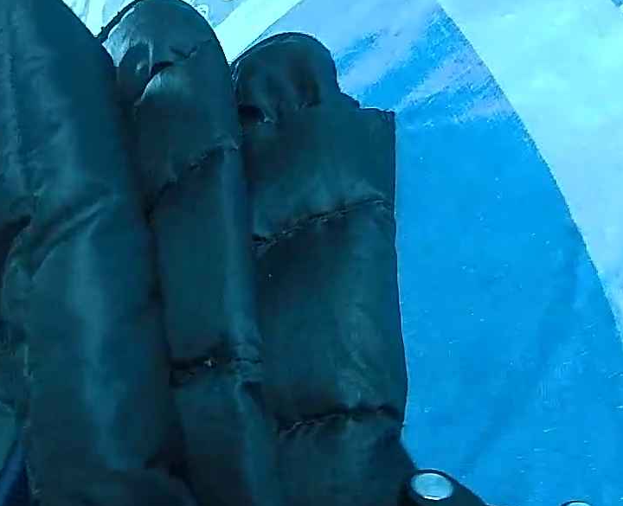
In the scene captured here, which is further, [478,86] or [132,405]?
[478,86]

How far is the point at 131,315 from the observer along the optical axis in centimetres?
9.2

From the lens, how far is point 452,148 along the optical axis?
0.495 feet

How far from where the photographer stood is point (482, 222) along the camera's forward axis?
0.136 m

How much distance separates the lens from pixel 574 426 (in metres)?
0.102

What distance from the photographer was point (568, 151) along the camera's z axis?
0.125 m

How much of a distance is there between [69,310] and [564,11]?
153 millimetres

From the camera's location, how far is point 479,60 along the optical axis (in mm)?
153

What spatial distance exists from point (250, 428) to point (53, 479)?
0.036 m

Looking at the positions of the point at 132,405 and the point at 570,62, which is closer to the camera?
the point at 132,405

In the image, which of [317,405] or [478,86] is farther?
[478,86]

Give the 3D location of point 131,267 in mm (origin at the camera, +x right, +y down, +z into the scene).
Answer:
(-33, 3, 95)

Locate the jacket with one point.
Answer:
[166,298]

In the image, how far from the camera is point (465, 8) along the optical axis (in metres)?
0.163

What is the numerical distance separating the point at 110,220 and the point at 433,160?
9.6 cm

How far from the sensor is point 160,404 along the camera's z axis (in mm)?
89

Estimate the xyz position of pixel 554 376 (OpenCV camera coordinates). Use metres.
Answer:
(0.055, 0.026, 0.109)
